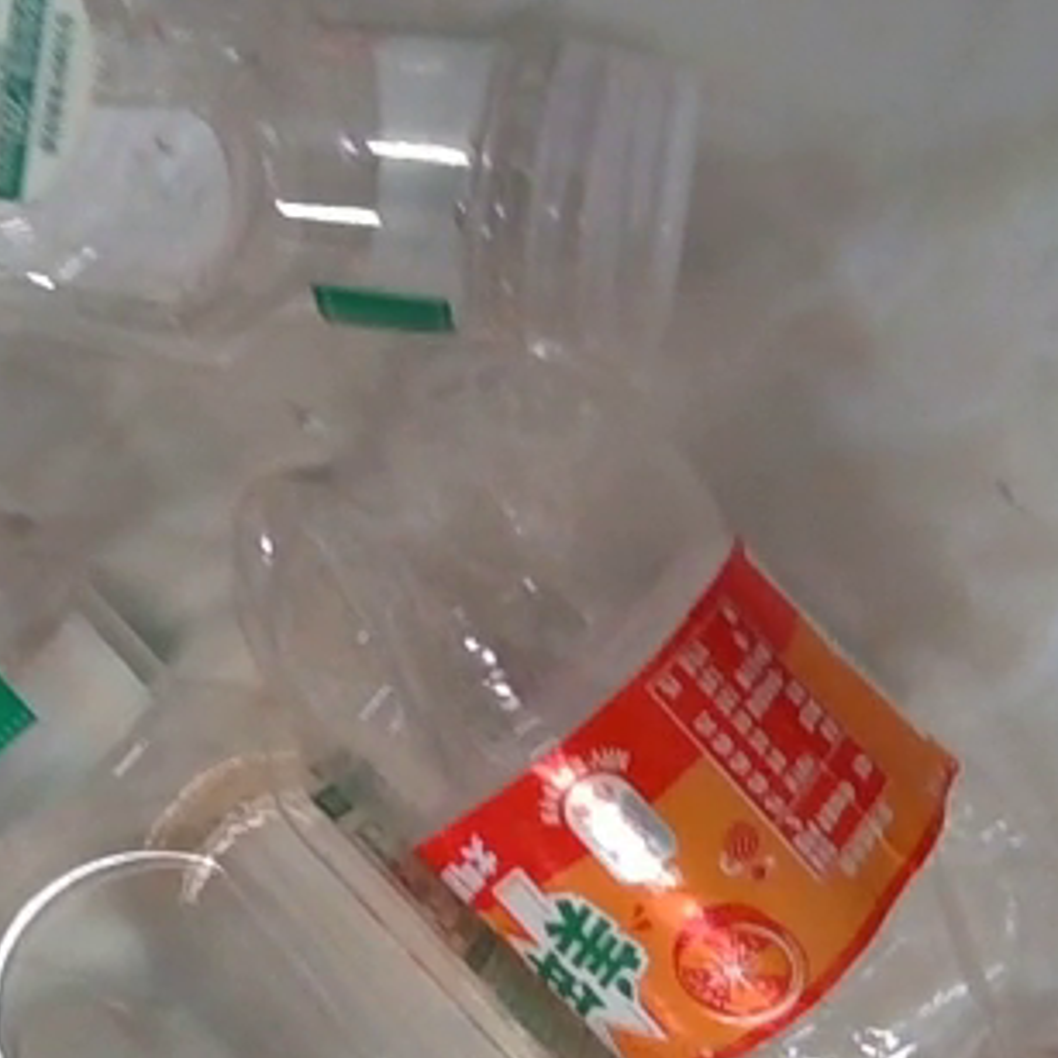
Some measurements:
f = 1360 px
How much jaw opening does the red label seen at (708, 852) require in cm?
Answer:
5.3
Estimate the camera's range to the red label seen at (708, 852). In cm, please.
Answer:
15.1
